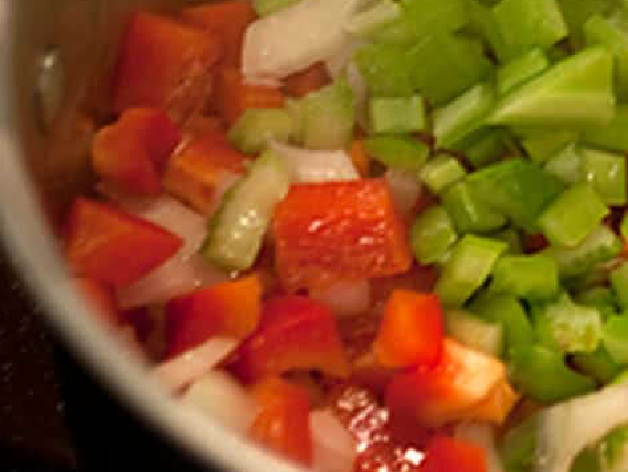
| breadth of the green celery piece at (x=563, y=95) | 1 cm |
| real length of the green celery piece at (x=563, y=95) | 2 cm |
